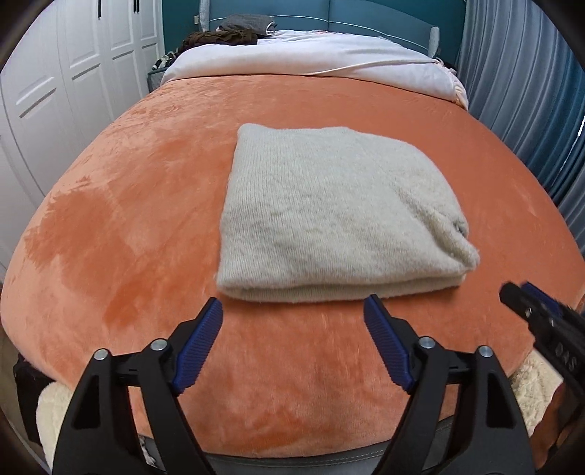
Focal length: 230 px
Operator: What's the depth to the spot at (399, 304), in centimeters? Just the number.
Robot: 19.7
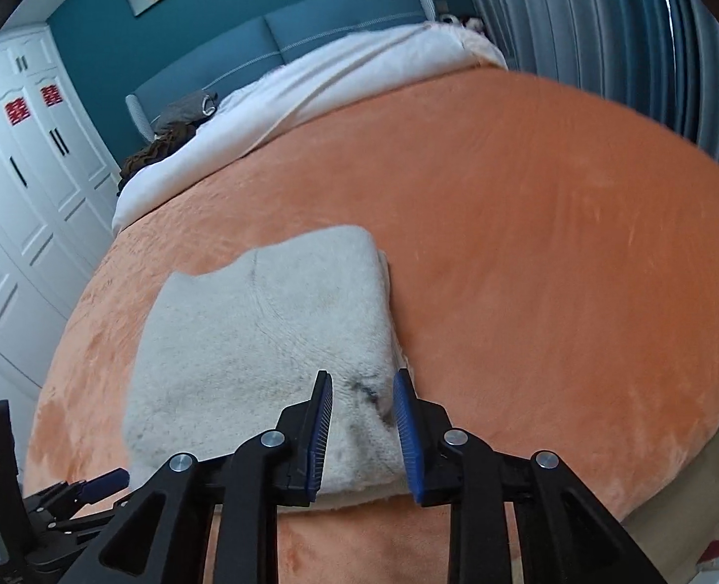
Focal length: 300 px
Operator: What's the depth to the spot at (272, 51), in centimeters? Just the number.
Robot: 134.4
